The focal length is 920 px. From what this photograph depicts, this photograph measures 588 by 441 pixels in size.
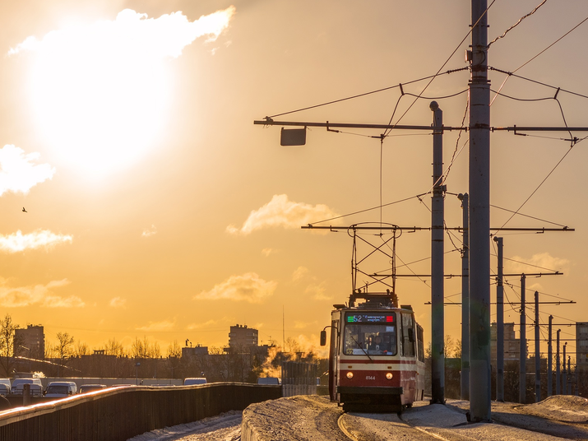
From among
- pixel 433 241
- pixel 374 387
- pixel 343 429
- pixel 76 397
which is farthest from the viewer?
pixel 433 241

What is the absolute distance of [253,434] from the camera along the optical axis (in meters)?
15.2

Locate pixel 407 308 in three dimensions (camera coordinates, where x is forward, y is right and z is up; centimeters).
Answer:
(3077, 382, -295)

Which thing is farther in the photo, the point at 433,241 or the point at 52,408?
the point at 433,241

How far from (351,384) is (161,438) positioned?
26.9 feet

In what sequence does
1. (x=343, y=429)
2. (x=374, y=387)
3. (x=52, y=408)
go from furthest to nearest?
1. (x=374, y=387)
2. (x=343, y=429)
3. (x=52, y=408)

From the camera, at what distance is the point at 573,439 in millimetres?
16039

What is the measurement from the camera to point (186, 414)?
30.4m

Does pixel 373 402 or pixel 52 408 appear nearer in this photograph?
pixel 52 408

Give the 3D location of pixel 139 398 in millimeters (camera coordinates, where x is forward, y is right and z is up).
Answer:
(23229, -3884, -4482)

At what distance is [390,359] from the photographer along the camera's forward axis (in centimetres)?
2942

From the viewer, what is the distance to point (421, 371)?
1314 inches

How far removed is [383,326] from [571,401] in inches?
249

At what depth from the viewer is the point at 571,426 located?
20063 millimetres

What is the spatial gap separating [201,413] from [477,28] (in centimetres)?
1755

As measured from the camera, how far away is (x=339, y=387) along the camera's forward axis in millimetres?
29755

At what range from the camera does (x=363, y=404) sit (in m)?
30.3

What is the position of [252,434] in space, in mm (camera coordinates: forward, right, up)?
(15350, -685, -3582)

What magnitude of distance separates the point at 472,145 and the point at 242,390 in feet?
80.2

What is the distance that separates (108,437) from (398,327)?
1359 centimetres

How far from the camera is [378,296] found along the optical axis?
31.5 m

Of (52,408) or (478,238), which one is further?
(478,238)

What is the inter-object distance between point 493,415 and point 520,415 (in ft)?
2.43
